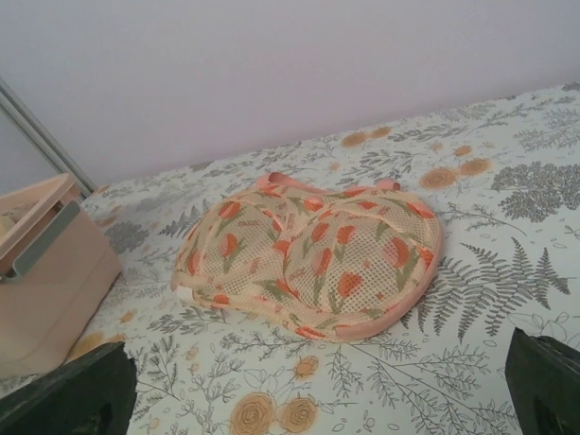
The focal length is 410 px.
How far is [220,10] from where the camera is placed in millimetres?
572

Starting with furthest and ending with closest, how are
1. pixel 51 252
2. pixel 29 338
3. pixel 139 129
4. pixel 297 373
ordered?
pixel 139 129 > pixel 51 252 > pixel 29 338 > pixel 297 373

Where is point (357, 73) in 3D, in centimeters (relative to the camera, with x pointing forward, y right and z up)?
(56.9, 9.6, 20.4)

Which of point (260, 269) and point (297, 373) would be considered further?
point (260, 269)

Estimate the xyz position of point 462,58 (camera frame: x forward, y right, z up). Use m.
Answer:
(0.509, 0.223, 0.206)

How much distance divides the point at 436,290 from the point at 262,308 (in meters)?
0.156

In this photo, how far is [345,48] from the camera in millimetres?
551

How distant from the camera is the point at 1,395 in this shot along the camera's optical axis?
480 millimetres

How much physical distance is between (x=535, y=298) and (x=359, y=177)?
0.878 ft

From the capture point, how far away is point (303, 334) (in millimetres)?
345

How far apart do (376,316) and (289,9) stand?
425 mm

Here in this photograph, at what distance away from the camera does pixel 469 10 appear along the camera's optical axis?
0.471 meters

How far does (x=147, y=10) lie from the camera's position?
609 millimetres

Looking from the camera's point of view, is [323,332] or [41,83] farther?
[41,83]

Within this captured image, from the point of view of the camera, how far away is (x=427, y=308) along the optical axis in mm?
322

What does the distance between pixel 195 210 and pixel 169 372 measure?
0.287 m

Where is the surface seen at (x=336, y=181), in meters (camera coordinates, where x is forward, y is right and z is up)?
(0.528, 0.061, 0.047)

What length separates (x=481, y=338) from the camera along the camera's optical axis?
28.4 cm

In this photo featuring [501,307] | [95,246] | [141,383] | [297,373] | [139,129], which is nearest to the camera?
[501,307]

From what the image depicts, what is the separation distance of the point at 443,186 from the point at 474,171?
0.037 metres

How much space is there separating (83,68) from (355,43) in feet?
1.557

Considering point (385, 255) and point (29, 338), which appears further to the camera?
point (29, 338)

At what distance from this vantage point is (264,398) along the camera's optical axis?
326mm
